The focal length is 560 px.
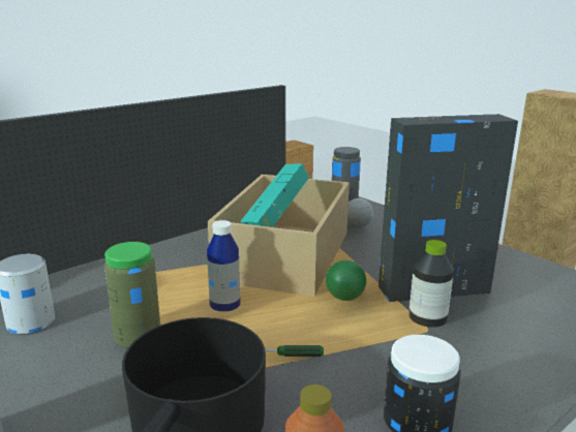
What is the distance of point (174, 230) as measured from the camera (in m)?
1.510

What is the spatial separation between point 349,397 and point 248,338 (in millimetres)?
157

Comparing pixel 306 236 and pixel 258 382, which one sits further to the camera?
pixel 306 236

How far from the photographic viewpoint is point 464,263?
97.0 cm

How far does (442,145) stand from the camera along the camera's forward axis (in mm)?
882

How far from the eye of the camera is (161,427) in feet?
1.784

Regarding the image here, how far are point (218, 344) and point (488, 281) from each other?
1.683 ft

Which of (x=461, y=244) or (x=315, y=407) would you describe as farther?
(x=461, y=244)

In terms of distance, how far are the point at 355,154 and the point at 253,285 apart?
470 millimetres

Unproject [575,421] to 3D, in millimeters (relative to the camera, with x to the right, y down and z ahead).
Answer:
(1043, 746, 2047)

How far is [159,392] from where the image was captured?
73.6cm

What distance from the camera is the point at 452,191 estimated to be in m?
0.916

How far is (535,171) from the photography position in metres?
2.176

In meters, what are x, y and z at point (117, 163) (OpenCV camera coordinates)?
(-0.415, -0.127, 1.345)

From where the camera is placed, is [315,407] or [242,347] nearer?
[315,407]

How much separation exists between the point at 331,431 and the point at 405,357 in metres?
0.155

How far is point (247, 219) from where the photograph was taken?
41.00 inches
